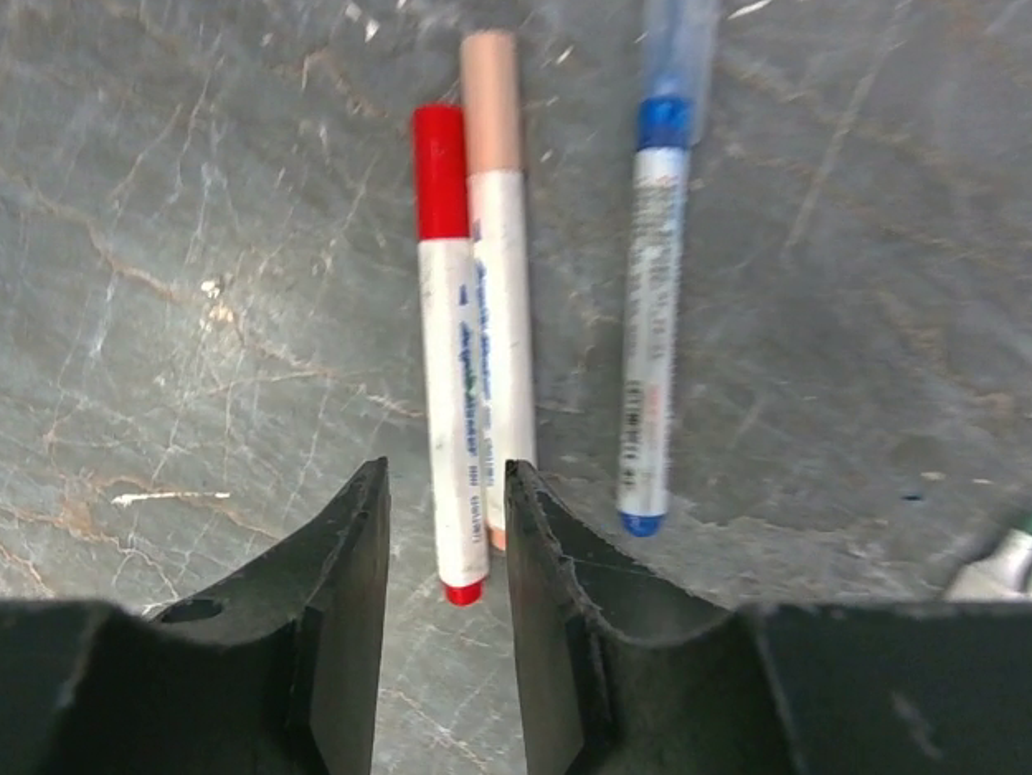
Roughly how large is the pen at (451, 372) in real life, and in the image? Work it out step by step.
True size ≈ 12.2 cm
Edges: (439, 104), (463, 604)
Apparent size = sqrt((463 - 439)^2 + (604 - 104)^2) = 501 px
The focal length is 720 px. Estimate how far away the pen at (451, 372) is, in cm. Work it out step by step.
Depth = focal length * true size / apparent size = 720 * 12.2 / 501 = 17.5 cm
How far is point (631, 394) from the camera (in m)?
0.171
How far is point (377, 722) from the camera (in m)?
0.203
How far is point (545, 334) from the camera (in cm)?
17.9
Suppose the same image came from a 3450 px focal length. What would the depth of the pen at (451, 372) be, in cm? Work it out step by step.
Depth = focal length * true size / apparent size = 3450 * 12.2 / 501 = 84.0 cm
